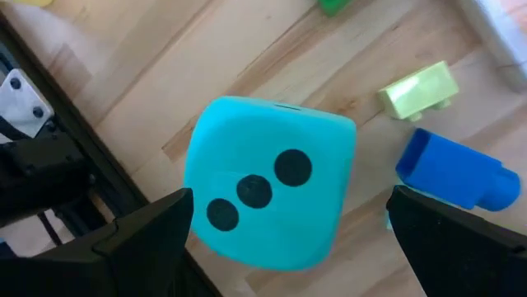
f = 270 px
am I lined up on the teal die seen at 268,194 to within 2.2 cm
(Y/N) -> Y
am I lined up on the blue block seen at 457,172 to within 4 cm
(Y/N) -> N
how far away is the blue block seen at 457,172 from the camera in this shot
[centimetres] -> ~14.6 cm
